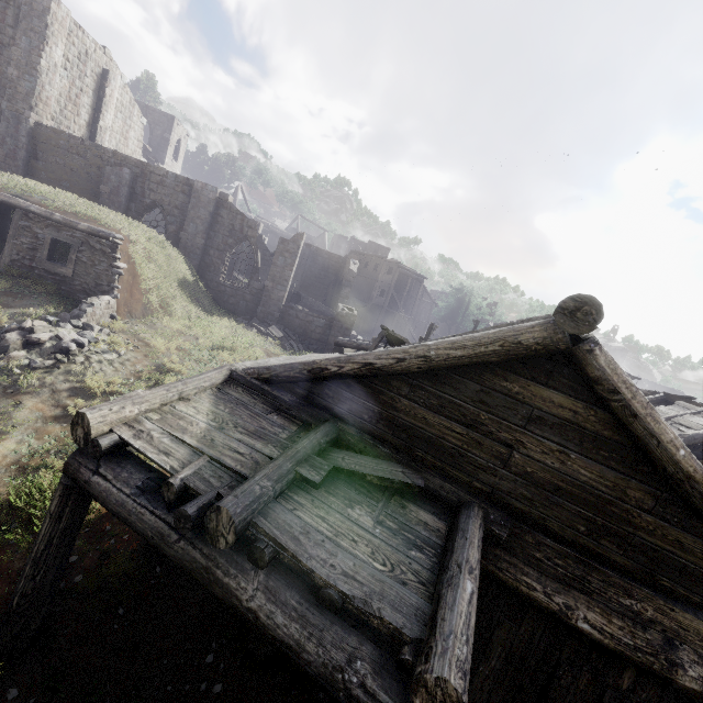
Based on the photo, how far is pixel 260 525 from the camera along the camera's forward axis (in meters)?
3.50

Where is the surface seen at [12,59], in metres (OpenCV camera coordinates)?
(-17.31, -14.90, 17.95)

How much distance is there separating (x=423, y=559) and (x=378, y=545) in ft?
1.66

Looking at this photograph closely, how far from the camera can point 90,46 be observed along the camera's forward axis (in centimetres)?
2109

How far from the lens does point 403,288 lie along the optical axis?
47250 millimetres

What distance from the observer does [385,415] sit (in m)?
5.15

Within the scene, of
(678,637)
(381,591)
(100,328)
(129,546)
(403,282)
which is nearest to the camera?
(381,591)

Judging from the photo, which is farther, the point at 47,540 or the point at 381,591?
the point at 47,540

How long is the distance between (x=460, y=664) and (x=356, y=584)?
0.98 m

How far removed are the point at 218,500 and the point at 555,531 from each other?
4046 mm

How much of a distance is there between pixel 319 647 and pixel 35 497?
5968 mm

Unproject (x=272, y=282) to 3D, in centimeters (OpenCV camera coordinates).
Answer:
(-482, -422, 2159)

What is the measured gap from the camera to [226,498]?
3.56 m

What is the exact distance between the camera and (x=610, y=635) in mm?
3955

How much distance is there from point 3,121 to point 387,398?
26.4 metres

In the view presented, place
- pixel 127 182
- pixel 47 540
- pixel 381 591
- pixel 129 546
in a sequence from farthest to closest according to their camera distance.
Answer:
pixel 127 182
pixel 129 546
pixel 47 540
pixel 381 591

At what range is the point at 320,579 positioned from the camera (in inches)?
127

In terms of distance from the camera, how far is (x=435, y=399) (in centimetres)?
480

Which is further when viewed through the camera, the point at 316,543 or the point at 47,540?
the point at 47,540

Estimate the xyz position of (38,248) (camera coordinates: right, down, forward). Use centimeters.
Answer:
(-1134, -373, 1276)

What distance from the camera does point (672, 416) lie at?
18953mm

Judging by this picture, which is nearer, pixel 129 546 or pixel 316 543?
pixel 316 543

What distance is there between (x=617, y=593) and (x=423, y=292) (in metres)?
46.8
